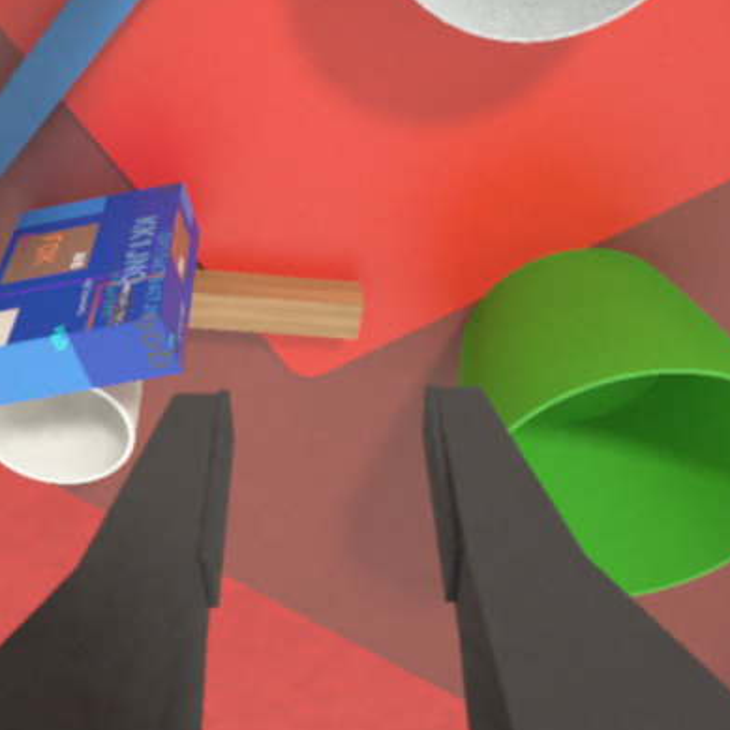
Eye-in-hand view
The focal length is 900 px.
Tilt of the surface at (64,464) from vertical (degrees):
0
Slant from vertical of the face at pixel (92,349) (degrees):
90
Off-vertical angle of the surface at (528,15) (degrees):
9
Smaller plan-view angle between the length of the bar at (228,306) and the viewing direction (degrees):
76
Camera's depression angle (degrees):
49
